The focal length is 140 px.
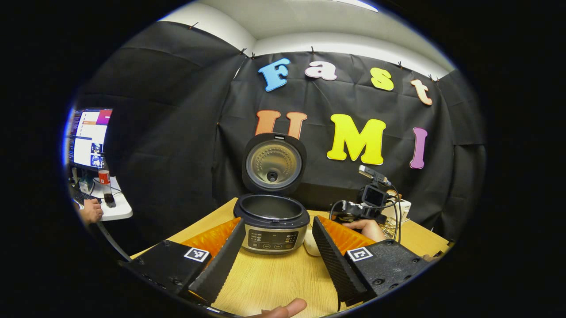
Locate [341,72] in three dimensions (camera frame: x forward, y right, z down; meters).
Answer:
(0.703, 0.396, -0.670)

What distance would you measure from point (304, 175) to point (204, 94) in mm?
878

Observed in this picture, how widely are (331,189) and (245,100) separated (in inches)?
33.23

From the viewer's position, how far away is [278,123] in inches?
31.86

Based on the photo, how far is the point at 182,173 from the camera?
0.702 metres

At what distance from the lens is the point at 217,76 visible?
77.6 centimetres

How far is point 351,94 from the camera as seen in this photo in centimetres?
68.7

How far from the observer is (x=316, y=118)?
754 millimetres

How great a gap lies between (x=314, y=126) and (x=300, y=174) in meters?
0.396

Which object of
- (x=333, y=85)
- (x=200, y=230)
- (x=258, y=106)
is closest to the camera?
(x=200, y=230)

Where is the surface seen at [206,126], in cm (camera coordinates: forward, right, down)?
(80.3, -49.9, -25.4)

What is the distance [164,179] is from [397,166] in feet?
4.453

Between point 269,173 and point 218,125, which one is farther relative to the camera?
point 218,125

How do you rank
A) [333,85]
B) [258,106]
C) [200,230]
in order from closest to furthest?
[200,230] < [333,85] < [258,106]

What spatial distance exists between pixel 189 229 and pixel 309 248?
39.9cm

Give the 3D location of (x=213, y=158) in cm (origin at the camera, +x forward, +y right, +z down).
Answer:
(86.8, -46.1, -1.3)

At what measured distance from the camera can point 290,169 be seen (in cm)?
49.4

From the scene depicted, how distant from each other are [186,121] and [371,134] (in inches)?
42.78

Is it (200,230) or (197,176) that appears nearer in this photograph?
(200,230)

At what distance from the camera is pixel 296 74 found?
2.612 feet

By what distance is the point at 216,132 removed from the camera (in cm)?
87.2

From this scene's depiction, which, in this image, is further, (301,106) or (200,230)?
(301,106)

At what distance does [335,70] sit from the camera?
71.4cm
